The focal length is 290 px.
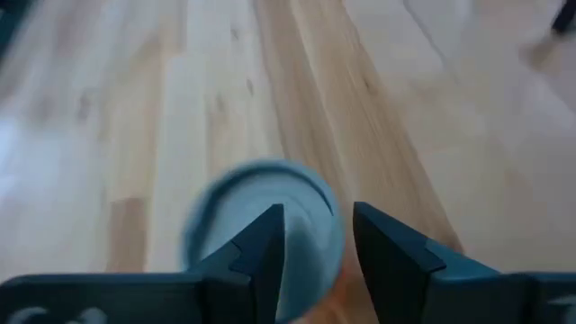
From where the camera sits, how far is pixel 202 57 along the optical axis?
26.7cm

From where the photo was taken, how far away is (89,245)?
195 mm

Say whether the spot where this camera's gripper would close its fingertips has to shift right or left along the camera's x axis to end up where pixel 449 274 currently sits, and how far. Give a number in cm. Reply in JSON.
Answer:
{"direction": "right", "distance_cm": 2.1}

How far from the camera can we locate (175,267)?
6.81 inches

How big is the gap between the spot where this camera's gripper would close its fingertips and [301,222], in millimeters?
10

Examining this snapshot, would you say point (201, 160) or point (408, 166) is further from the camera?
point (201, 160)

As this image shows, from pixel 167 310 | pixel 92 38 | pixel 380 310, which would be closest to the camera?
pixel 167 310

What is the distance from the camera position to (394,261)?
7.2 cm

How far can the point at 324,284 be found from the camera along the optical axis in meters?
0.105

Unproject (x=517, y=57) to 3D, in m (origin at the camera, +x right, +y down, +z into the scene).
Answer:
(0.148, -0.071, 0.189)

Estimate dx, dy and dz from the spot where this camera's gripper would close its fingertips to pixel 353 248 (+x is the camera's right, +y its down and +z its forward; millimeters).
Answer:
(23, 25, 45)

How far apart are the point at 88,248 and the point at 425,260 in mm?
214

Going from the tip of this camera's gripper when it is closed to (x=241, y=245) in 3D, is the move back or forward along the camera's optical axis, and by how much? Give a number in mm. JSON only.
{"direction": "back", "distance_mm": 38}

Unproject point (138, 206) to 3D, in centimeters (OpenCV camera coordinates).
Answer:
(-10.6, 2.9, 20.2)

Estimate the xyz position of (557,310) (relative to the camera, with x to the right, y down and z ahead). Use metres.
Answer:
(0.033, 0.018, 0.036)

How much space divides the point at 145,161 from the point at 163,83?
0.082 m

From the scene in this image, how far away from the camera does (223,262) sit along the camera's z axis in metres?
0.063

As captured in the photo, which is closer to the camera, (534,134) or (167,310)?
(167,310)

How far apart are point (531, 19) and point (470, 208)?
5.99 inches

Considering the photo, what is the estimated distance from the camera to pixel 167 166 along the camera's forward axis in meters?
0.213

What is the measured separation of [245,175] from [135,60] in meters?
0.241

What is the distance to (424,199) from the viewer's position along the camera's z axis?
159mm

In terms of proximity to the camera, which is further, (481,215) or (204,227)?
(481,215)

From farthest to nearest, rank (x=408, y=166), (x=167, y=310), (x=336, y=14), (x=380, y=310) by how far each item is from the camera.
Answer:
(x=336, y=14) > (x=408, y=166) > (x=380, y=310) > (x=167, y=310)

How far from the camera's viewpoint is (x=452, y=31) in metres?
0.212

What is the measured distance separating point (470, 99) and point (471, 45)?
0.160 feet

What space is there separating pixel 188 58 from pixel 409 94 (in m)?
0.198
